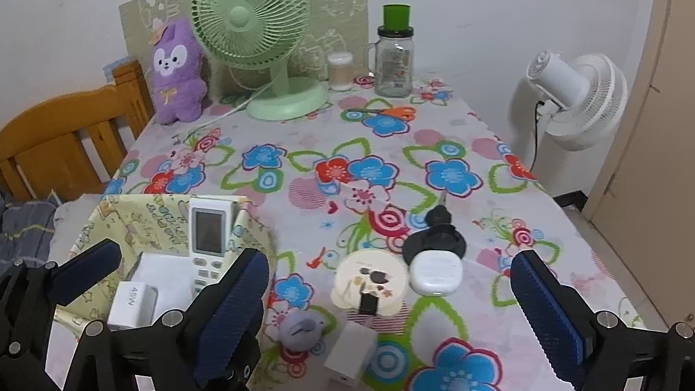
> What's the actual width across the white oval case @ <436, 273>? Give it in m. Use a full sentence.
The physical width of the white oval case @ <436, 273> comes out to 0.052 m.
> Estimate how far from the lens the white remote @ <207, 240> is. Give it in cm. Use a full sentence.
From where the picture was taken, the white remote @ <207, 240> is about 22.8 cm away.
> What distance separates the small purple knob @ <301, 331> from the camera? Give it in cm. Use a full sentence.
Looking through the camera, the small purple knob @ <301, 331> is about 24.1 cm away.
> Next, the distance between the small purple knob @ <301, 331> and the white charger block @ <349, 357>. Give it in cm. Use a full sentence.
Taking depth into account, the small purple knob @ <301, 331> and the white charger block @ <349, 357> are 6.2 cm apart.
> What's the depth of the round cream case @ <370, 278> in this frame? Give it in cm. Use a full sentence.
The round cream case @ <370, 278> is at a depth of 29.1 cm.
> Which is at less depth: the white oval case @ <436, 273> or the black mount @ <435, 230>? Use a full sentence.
Of the white oval case @ <436, 273> and the black mount @ <435, 230>, the lower depth value goes to the white oval case.
